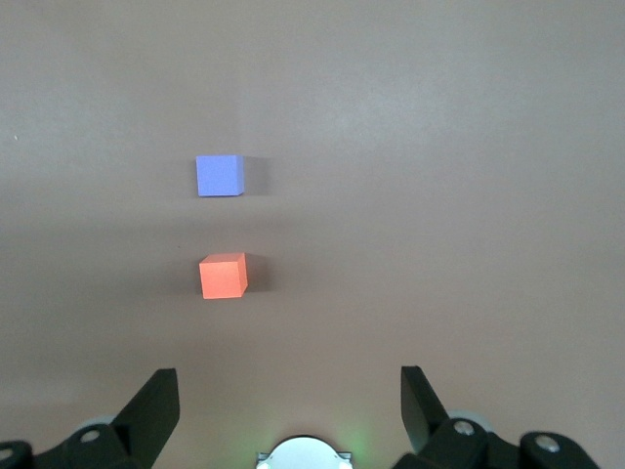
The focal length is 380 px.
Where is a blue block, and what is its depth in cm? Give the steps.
Pixel: (220, 171)
Edge pixels: (197, 175), (243, 175)
Size in pixels = 243 - 197 = 46 px
Actual size: about 6.9 cm
Depth = focal length * actual size / size in pixels = 380 * 6.9 / 46 = 57.0 cm
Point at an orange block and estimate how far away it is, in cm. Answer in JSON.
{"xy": [222, 271], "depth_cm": 60.2}
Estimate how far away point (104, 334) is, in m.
0.70
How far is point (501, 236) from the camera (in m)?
0.65
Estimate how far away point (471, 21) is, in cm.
58.0
